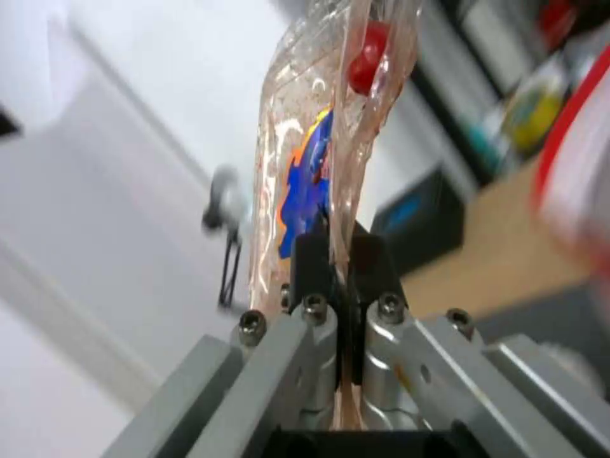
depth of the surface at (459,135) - 761 mm
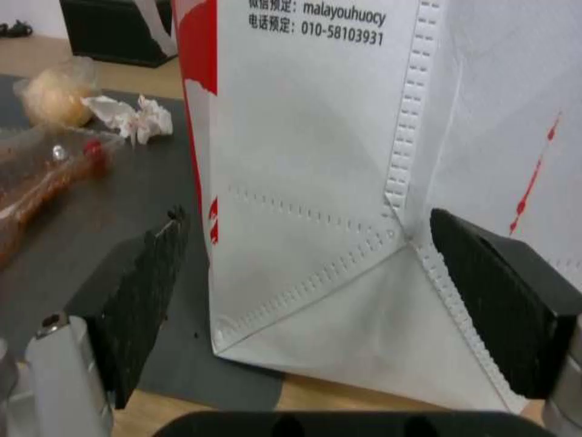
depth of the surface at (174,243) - 106 mm
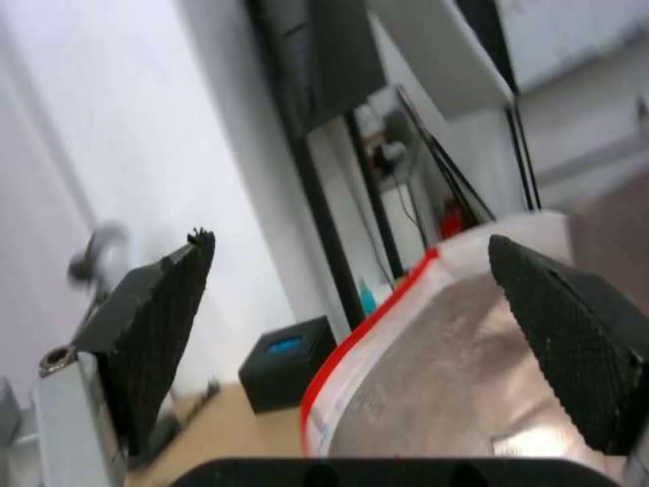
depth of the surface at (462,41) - 1266 mm
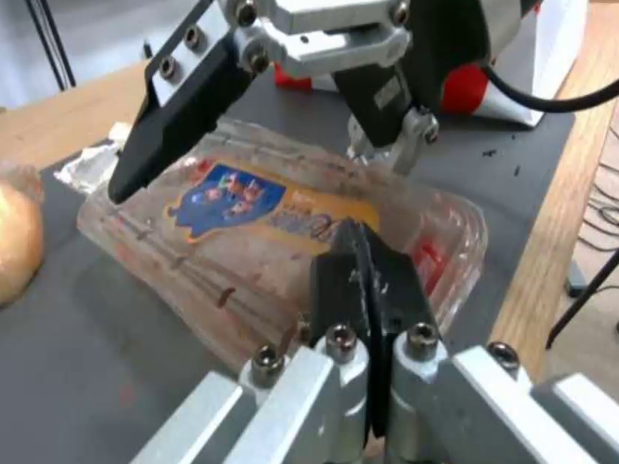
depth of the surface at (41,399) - 173 mm
